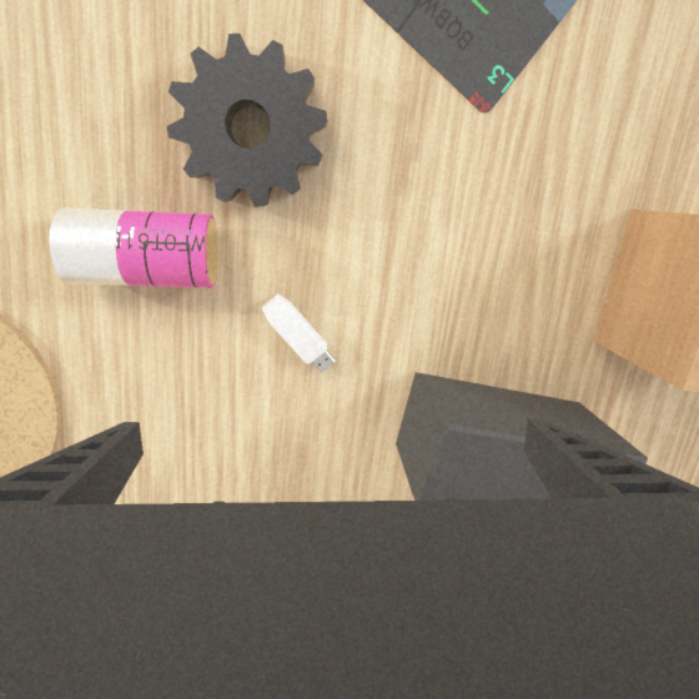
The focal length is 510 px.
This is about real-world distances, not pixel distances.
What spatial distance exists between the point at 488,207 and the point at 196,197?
4.38 inches

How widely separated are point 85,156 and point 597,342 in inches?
8.38

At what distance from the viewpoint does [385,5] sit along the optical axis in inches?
6.80

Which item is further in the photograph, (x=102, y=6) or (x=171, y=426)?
(x=171, y=426)

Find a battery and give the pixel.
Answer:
[134, 247]

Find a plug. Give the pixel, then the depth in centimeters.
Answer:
(297, 332), 19.9 centimeters

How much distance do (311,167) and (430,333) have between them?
0.265 ft

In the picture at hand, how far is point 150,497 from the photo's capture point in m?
0.225

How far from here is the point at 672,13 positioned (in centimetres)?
18.1

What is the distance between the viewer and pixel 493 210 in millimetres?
198

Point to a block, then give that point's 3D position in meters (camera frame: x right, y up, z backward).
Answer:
(483, 438), at (0.045, -0.030, -0.170)

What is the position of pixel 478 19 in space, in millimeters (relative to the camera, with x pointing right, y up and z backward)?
(45, 115, -176)

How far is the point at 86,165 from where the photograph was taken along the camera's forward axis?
0.182 meters

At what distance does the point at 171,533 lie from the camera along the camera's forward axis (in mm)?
63

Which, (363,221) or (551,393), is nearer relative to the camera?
(363,221)

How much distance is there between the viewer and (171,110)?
17.8 centimetres

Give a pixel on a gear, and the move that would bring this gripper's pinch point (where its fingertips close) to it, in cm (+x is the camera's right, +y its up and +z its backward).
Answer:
(237, 92), offset (-3.3, 10.6, -3.3)

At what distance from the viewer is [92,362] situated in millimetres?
204

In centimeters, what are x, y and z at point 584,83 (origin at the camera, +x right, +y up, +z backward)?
(8.6, 9.8, -18.6)

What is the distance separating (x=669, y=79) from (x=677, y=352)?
103 millimetres
